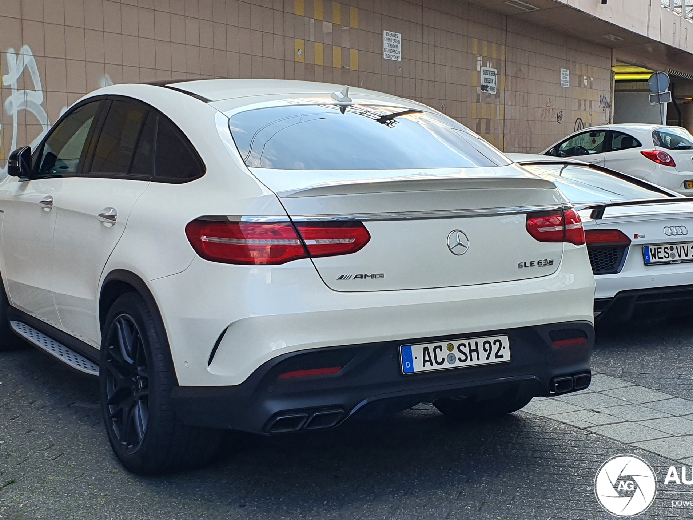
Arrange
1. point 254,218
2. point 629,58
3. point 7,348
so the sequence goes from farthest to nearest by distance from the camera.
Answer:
point 629,58
point 7,348
point 254,218

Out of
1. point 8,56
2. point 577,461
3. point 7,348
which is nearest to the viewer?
point 577,461

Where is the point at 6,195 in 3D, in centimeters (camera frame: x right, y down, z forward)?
(-202, -38, 539)

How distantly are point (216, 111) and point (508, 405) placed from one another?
1.95m

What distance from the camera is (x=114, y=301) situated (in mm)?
3916

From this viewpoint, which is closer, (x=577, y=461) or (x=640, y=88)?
(x=577, y=461)

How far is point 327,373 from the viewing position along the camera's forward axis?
3.19m

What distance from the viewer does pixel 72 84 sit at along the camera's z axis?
9293 mm

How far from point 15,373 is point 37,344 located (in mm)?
755

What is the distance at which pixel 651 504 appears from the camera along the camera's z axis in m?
3.40

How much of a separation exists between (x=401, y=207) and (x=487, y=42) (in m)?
15.8

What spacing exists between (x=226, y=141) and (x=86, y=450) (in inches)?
61.7

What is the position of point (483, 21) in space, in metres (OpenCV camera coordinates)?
(2.76, -4.80, 18.12)

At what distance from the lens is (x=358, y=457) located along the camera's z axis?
393cm

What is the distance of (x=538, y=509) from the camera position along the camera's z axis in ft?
11.0

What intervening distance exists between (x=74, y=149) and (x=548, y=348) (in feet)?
8.78

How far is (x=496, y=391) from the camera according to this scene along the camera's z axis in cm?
349

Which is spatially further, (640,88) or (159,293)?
(640,88)

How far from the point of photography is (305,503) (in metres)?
3.43

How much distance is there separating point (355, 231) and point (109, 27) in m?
7.40

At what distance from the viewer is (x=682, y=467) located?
3.75 m

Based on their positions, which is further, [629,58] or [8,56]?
[629,58]

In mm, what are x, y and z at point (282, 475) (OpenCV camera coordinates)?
(-265, 888, 3719)
